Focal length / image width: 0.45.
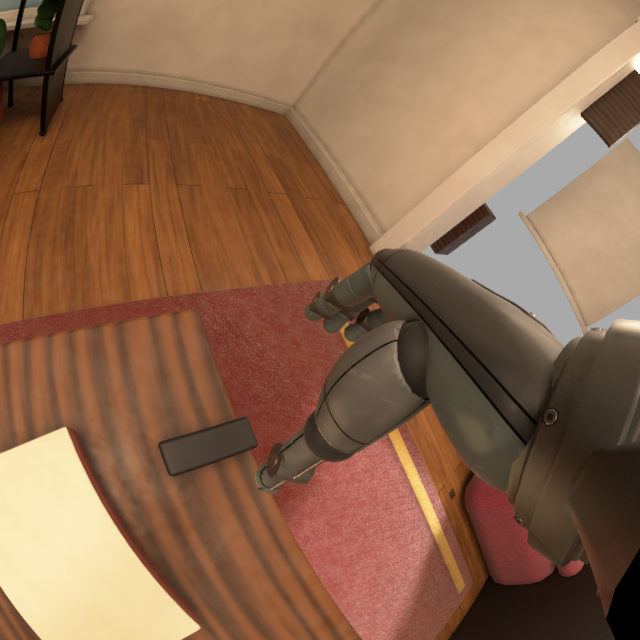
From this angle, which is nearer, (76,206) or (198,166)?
(76,206)

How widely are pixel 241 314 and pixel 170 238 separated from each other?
16.56 inches

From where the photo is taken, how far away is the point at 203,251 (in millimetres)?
1040

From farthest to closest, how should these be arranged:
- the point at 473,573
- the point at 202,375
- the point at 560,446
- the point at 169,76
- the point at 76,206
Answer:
the point at 169,76 → the point at 473,573 → the point at 76,206 → the point at 202,375 → the point at 560,446

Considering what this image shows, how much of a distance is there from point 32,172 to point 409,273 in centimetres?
152.0

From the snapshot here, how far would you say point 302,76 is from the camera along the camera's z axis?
73.36 inches

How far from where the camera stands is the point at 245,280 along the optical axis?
109.7 centimetres

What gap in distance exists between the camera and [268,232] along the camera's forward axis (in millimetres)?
1301

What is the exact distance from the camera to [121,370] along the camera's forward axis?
0.328 meters

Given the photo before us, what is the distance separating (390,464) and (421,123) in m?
1.876

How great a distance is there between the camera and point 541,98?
30.76 inches

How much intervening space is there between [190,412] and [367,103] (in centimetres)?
218.2

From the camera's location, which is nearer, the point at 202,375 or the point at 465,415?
the point at 465,415

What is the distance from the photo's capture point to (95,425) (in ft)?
0.898

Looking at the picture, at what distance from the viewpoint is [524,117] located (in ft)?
2.903

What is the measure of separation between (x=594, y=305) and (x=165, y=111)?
11.438 ft

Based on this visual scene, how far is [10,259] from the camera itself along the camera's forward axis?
1.770 ft

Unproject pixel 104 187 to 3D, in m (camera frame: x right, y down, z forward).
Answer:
(-0.905, -0.556, 0.872)

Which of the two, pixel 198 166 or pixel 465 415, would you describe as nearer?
pixel 465 415

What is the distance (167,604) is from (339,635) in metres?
0.311

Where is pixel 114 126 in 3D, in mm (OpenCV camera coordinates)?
(-1120, -1055, 1019)

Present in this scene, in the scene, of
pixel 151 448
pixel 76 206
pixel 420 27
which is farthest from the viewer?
pixel 420 27

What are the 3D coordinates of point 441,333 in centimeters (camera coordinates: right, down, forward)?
(3.5, 0.4, 7.7)
